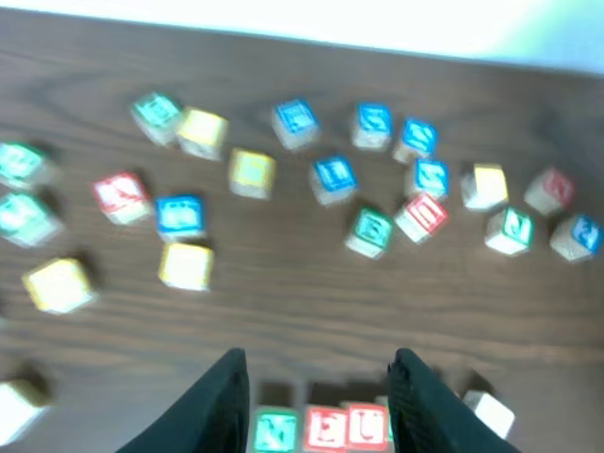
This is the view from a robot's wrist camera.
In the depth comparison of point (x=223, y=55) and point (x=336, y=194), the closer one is point (x=336, y=194).
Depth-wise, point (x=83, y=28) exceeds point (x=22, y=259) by 7.9cm.
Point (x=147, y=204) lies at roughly 36.2cm from the camera.
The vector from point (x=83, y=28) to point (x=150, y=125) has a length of 15.4cm.
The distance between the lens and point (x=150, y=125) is 36.5cm.
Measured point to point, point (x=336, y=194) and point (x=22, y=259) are 27.1cm apart.
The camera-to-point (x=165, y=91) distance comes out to 41.0cm.
